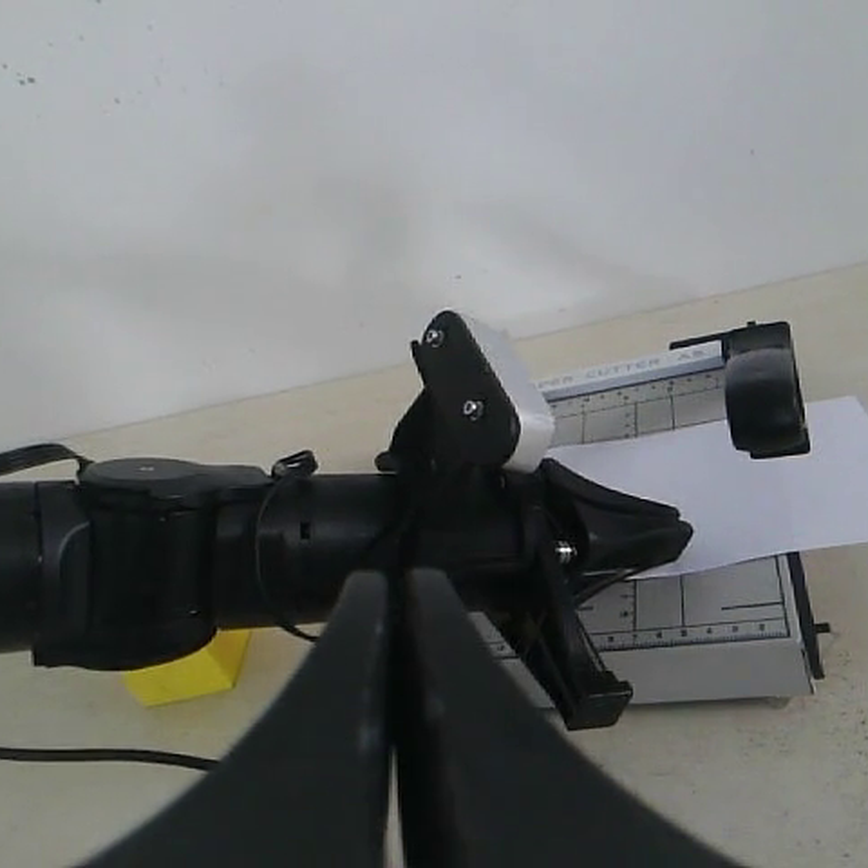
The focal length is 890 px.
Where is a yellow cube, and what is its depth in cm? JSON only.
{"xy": [205, 673], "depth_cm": 50.3}
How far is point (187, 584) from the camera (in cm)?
28.8
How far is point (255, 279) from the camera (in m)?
0.75
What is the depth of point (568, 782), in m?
0.07
